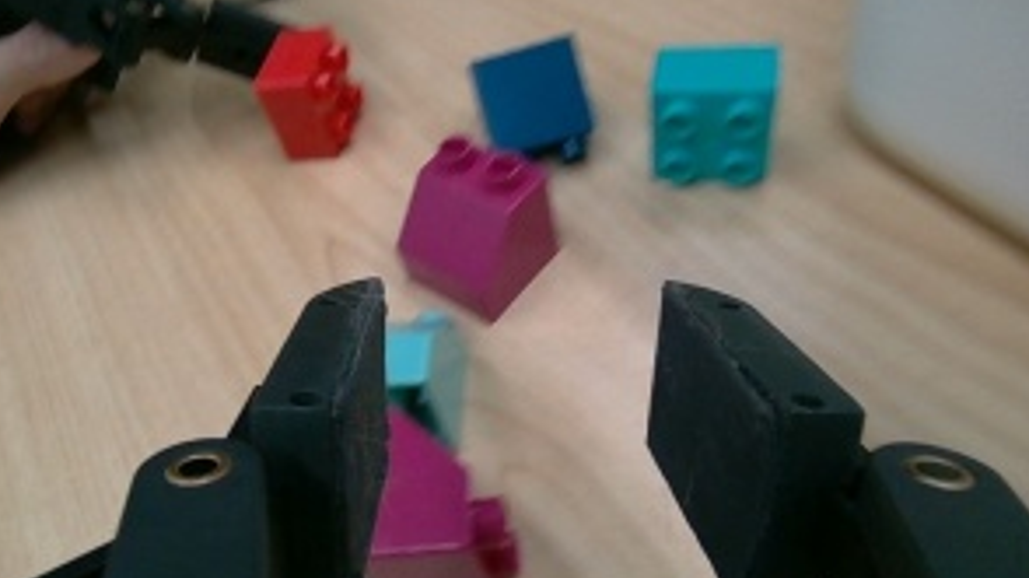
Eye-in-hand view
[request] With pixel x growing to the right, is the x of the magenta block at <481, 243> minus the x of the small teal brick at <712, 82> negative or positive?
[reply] negative
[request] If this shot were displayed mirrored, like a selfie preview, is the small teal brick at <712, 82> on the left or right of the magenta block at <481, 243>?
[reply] left
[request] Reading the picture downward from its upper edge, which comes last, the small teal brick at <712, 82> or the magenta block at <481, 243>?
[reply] the magenta block
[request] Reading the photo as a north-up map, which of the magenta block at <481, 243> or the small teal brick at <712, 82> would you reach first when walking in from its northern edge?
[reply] the small teal brick
